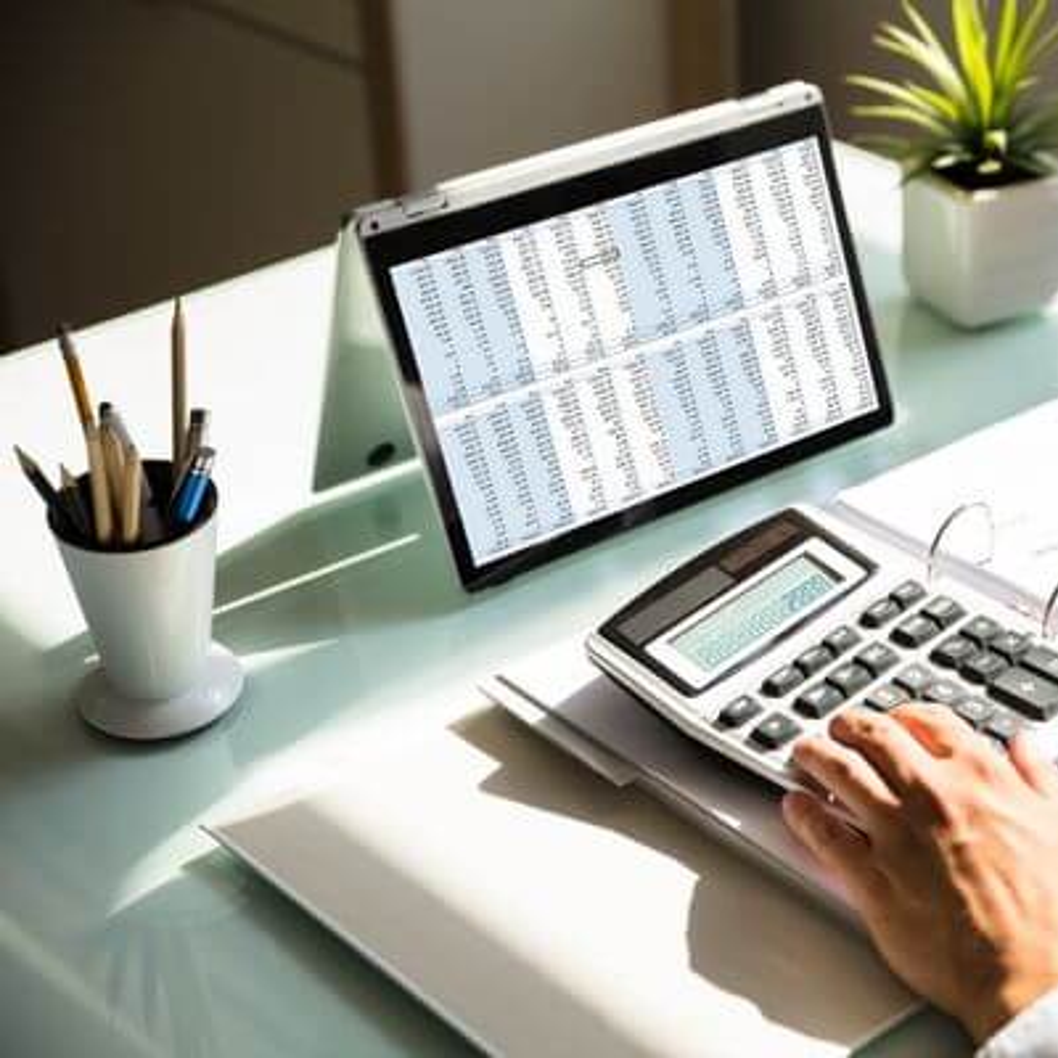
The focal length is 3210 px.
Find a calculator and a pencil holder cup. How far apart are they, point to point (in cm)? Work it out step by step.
Calculator: at (837, 646), depth ≈ 125.6 cm
Pencil holder cup: at (152, 625), depth ≈ 125.8 cm
Gap in the image plane ≈ 26.9 cm
Depth gap = 125.8 − 125.6 = 0.2 cm
Distance = √(gap in the image plane² + depth gap²) = √(26.9² + 0.2²) = 26.9 cm
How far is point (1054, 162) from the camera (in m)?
1.58
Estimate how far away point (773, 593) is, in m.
1.28
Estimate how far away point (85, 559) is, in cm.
124.1
